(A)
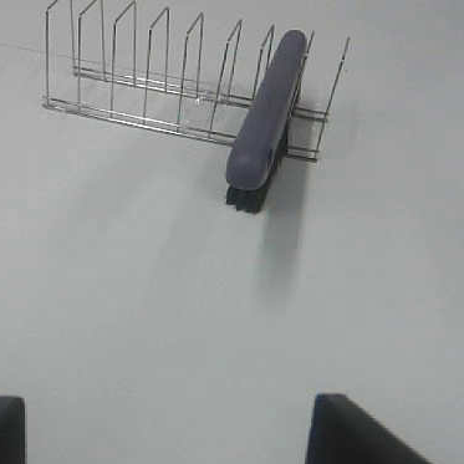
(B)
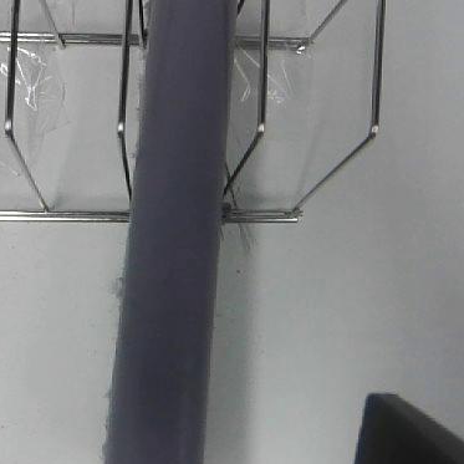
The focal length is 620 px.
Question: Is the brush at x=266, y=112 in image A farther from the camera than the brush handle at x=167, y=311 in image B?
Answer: yes

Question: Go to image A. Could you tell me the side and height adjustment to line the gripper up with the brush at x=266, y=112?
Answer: right by 3.3 inches, up by 0.8 inches

